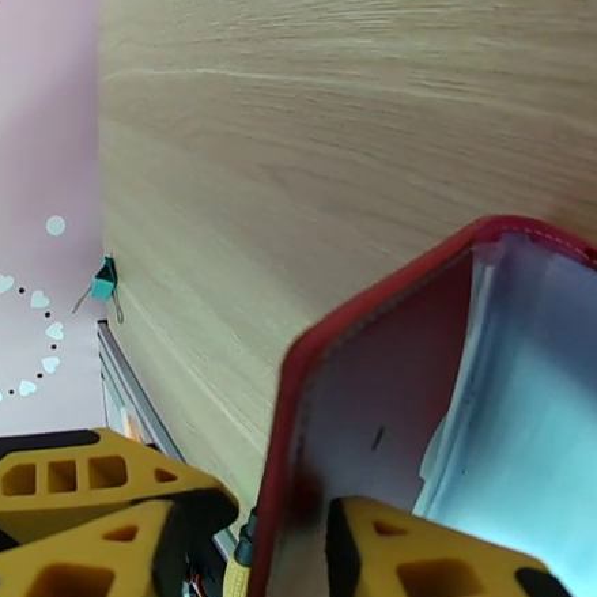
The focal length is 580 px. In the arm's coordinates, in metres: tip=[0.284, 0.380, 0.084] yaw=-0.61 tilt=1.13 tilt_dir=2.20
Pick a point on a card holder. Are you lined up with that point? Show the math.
Card holder: at (518, 390)
Where the gripper would land if lowered straight down: (404, 473)
Error right in the image ~ 0.000 m
Error up in the image ~ 0.009 m
Image right, in the arm's axes = (cos(yaw), sin(yaw)) = (cos(-0.61), sin(-0.61)) = (0.820, -0.573)
Image up, in the arm's axes = (-sin(yaw), cos(yaw)) = (0.573, 0.820)
Move = error right * image right + error up * image up = 0.000 * (0.820, -0.573) + 0.009 * (0.573, 0.820) = (0.005, 0.007) m
Goal = tip + move = (0.284, 0.380) + (0.005, 0.007) = (0.289, 0.387) m
Length of the move = sqrt(0.005**2 + 0.007**2) = 0.009 m
Lined up (within 0.02 m)? 0.009 < 0.02, so yes
